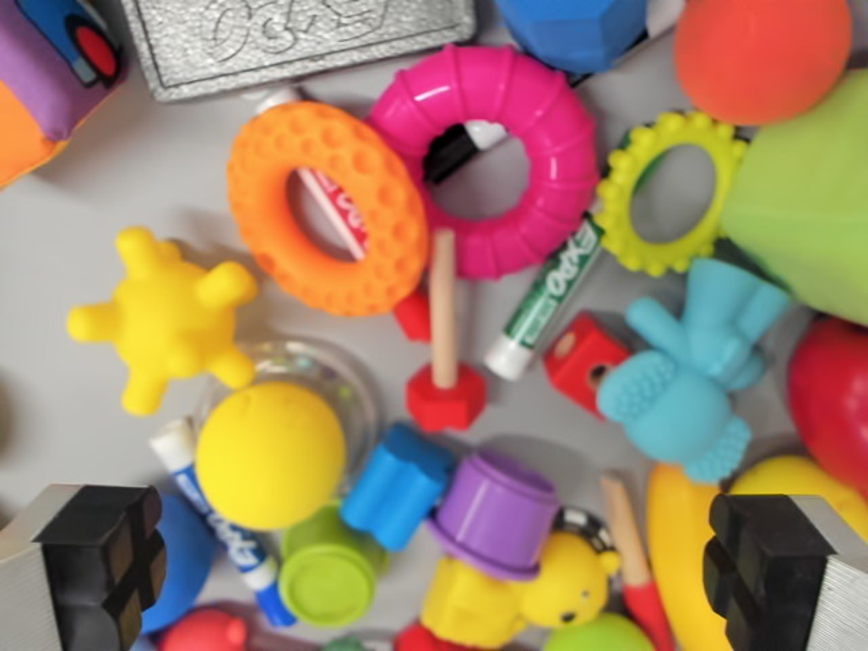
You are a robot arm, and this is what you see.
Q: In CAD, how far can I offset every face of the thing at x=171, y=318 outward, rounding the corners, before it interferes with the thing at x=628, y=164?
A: 0.14 metres
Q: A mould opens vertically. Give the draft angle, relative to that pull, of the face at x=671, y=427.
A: 84°
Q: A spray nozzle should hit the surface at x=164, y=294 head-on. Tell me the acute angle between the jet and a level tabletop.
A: 50°
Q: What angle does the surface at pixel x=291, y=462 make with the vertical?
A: 54°
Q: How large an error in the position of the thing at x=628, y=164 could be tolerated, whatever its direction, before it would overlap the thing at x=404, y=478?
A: 0.12 metres
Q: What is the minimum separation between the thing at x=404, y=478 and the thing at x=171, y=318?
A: 0.06 metres
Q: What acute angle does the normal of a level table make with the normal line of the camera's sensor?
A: 18°
